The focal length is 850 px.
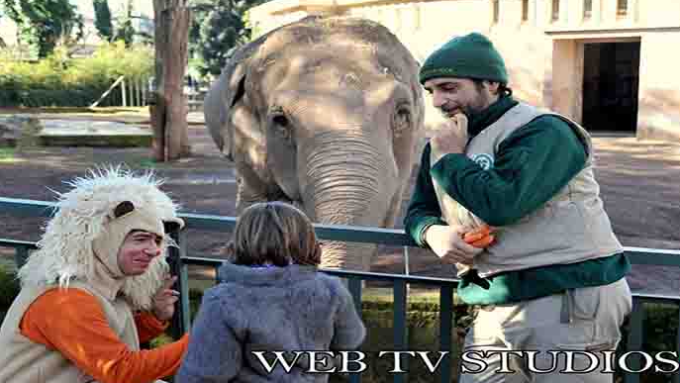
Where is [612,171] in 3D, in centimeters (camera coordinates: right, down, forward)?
(487, -35, 1513)

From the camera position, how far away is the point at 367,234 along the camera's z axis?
2966 mm

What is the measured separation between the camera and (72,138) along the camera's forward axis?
63.2ft

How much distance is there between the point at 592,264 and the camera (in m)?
2.61

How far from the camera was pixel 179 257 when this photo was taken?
3200 millimetres

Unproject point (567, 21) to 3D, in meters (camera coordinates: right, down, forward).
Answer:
(5.86, -4.38, 21.76)

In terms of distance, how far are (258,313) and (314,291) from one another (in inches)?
6.5

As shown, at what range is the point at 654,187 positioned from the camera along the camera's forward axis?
42.3ft

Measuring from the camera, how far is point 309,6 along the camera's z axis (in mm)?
26357

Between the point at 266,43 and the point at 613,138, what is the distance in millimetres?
18079

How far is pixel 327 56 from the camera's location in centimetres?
631

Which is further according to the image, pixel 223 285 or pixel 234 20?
pixel 234 20

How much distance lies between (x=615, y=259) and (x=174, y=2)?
14.5 m

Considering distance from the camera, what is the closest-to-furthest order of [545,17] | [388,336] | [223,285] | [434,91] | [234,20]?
[223,285]
[434,91]
[388,336]
[545,17]
[234,20]

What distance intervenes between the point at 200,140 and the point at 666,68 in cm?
1167

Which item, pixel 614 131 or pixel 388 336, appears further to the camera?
pixel 614 131

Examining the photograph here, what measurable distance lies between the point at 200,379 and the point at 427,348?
1.94 m

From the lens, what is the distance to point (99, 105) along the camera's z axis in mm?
39245

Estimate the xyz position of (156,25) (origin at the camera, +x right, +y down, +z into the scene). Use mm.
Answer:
(-3485, -3167, 16311)

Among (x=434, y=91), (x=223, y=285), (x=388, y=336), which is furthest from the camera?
(x=388, y=336)

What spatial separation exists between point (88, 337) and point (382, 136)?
342cm

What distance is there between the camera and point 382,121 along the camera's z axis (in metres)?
5.86

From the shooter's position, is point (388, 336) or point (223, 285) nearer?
point (223, 285)
